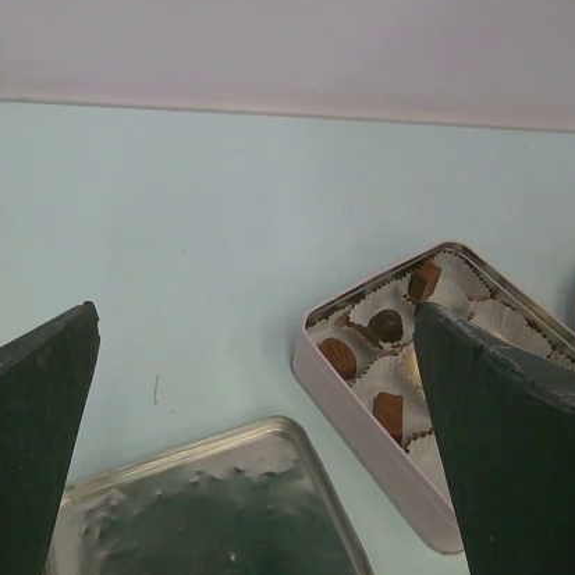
Question: Which way does the brown chunk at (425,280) travel if it's shoved outward, away from the photo's middle, right or left?
A. left
B. right
Answer: B. right

Question: Should a rope on the brown chunk be pulled leftwards to centre it in the frame?
A. no
B. yes
Answer: B. yes

